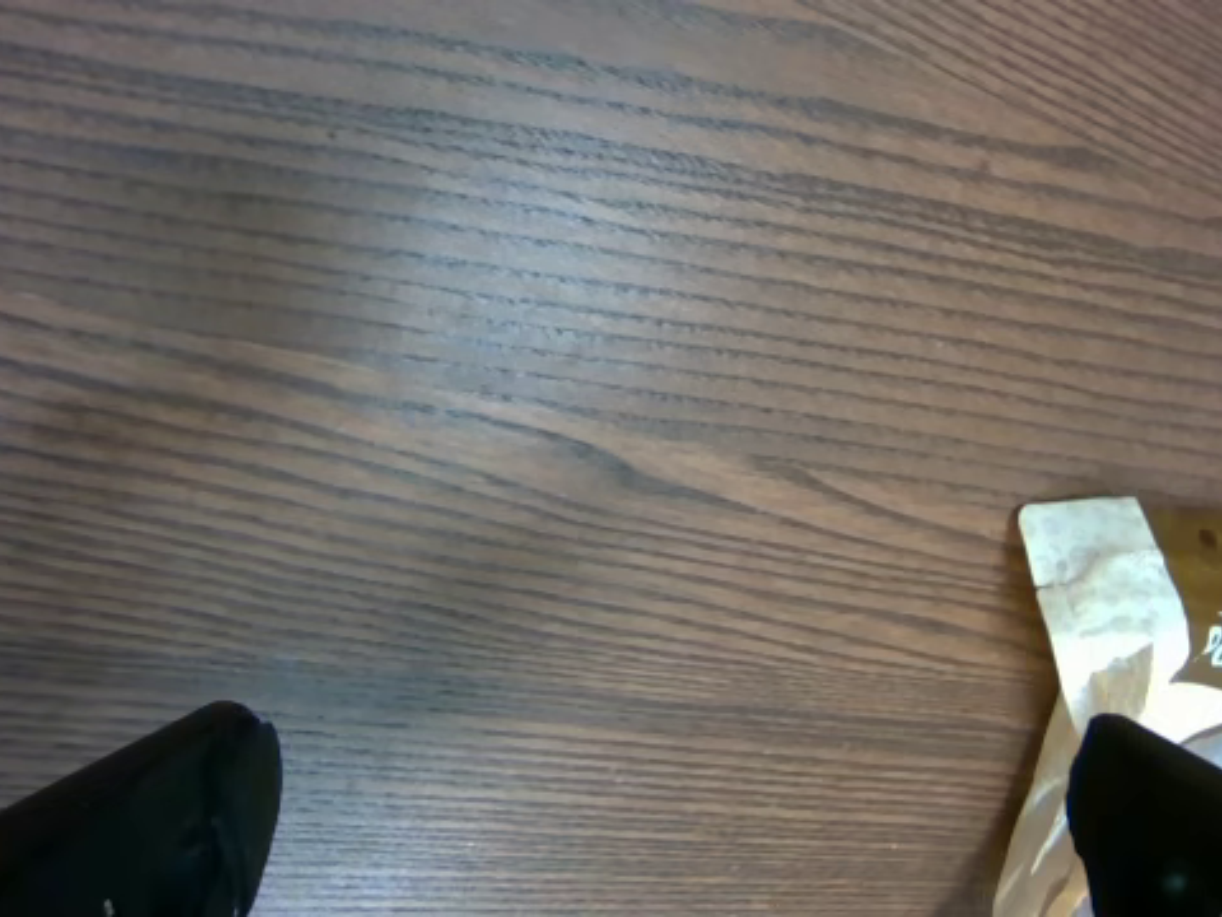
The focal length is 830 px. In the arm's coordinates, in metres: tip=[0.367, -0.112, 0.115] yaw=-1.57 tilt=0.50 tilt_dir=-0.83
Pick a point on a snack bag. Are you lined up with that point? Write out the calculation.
Snack bag: pixel (1177, 587)
Spot straight below the gripper: (475, 533)
Gap right in the image ≈ 0.212 m
Gap up in the image ≈ -0.025 m
Image right, in the arm's axes = (cos(yaw), sin(yaw)) = (cos(-1.57), sin(-1.57)) = (0.001, -1.000)
Image up, in the arm's axes = (-sin(yaw), cos(yaw)) = (1.000, 0.001)
Move = gap right × image right + gap up × image up = 0.212 × (0.001, -1.000) + (-0.025) × (1.000, 0.001) = (-0.025, -0.212) m
Target = tip + move = (0.367, -0.112) + (-0.025, -0.212) = (0.342, -0.324) m
Distance to move = √((-0.025)² + (-0.212)²) = 0.213 m
Lined up (within 0.02 m)? 0.213 ≥ 0.02, so no
